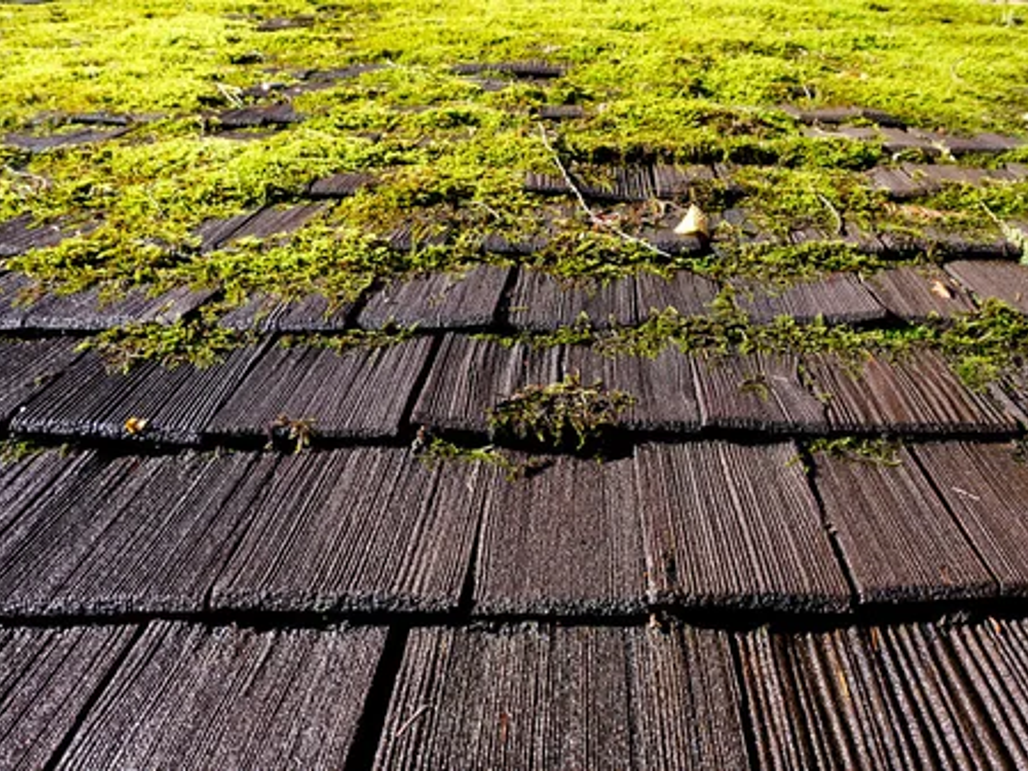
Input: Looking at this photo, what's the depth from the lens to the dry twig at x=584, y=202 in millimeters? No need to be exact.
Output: 1027 millimetres
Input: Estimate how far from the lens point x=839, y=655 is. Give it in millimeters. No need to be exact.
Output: 564 millimetres
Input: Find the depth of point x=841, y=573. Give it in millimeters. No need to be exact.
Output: 600 millimetres
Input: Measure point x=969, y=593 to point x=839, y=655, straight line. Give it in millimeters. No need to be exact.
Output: 105 millimetres
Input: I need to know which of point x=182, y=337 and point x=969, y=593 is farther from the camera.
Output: Point x=182, y=337
